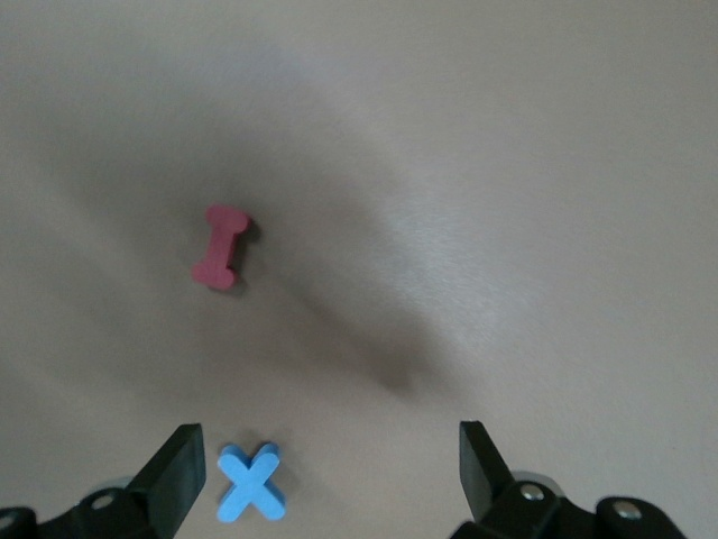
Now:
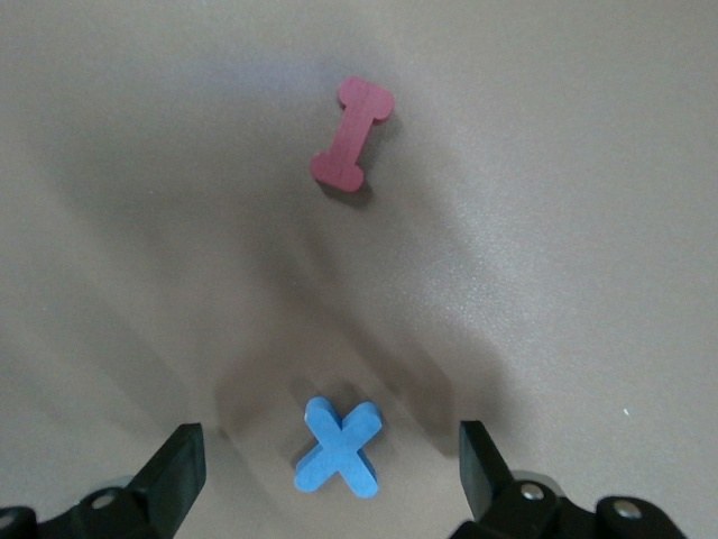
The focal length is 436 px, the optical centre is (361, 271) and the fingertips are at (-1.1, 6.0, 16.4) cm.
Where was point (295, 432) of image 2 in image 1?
[216, 476]
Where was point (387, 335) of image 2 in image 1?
[277, 387]
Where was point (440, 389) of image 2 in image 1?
[331, 424]
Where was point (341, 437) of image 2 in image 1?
[249, 475]
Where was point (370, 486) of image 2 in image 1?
[278, 511]
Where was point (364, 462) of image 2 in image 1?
[271, 491]
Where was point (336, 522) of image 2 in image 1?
out of view
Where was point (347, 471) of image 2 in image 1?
[258, 501]
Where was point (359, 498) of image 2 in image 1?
[270, 521]
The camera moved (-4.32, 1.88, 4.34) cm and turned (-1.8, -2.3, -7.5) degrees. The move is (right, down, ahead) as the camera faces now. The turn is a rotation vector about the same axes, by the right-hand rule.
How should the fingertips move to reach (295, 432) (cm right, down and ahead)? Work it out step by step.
In image 1: (216, 476)
Lens distortion: small
Without the rotation = (216, 476) rotated by (1.8, 2.3, 7.5) degrees = (213, 438)
Shift in x = 213 - 295 = -82 px
Pixels from centre = 213 - 361 = -148 px
Depth = (focal length * move right - pixels from centre * move ahead) / shift = (436 * (-4.32) - (-148) * 4.34) / (-82) = (-1883.52 - (-642.32)) / (-82) = -1241.2 / (-82) = 15.1 cm
Right of the camera = (x - centre x) * depth / focal length = (295 - 361) * 15.1 / 436 = -2.3 cm
Down from the camera = (y - centre y) * depth / focal length = (432 - 271) * 15.1 / 436 = 5.6 cm
From the fingertips = (right, down, depth) - fingertips = (-2.3, 5.6, 15.1) - (-1.1, 6.0, 16.4) = (-1.2, -0.4, -1.3) cm
Between the fingers? yes
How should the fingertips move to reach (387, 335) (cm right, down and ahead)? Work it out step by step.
In image 1: (277, 387)
Lens distortion: small
Without the rotation = (277, 387) rotated by (1.8, 2.3, 7.5) degrees = (282, 361)
Shift in x = 282 - 387 = -105 px
Pixels from centre = 282 - 361 = -79 px
Depth = (focal length * move right - pixels from centre * move ahead) / shift = (436 * (-4.32) - (-79) * 4.34) / (-105) = (-1883.52 - (-342.86)) / (-105) = -1540.66 / (-105) = 14.7 cm
Right of the camera = (x - centre x) * depth / focal length = (387 - 361) * 14.7 / 436 = 0.9 cm
Down from the camera = (y - centre y) * depth / focal length = (335 - 271) * 14.7 / 436 = 2.2 cm
From the fingertips = (right, down, depth) - fingertips = (0.9, 2.2, 14.7) - (-1.1, 6.0, 16.4) = (2.0, -3.8, -1.7) cm
Between the fingers? no
